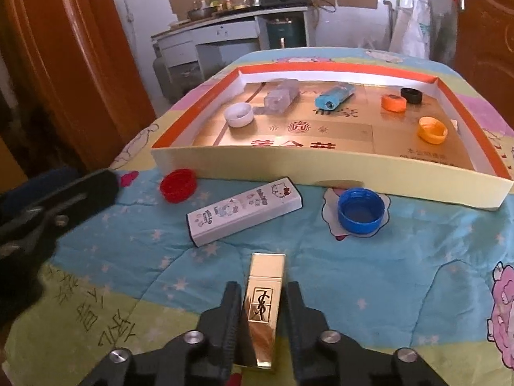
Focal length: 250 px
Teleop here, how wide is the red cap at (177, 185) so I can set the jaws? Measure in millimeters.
I'd estimate 32 millimeters.

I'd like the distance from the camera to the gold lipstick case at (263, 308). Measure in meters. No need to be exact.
Roughly 0.11 meters from the viewpoint.

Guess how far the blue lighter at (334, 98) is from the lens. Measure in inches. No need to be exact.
9 inches, roughly.

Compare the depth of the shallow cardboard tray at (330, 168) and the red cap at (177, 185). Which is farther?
The red cap is farther.

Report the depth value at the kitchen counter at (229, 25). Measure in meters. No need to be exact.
It's roughly 1.26 meters from the lens.

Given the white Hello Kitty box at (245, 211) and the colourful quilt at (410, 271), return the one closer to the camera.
The colourful quilt, I think.

